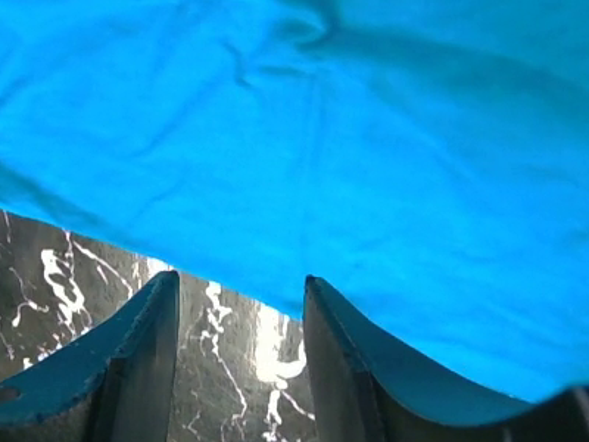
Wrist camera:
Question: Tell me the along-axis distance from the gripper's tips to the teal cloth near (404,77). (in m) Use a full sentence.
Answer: The approach depth from the fingertips to the teal cloth near (404,77) is about 0.056 m.

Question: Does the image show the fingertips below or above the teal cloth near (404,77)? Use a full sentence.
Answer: In the image, the fingertips are below the teal cloth near (404,77).

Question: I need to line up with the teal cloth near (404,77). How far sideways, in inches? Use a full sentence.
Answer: Seen from the wrist camera, the teal cloth near (404,77) is offset from the fingertips by 1.9 in to the right.

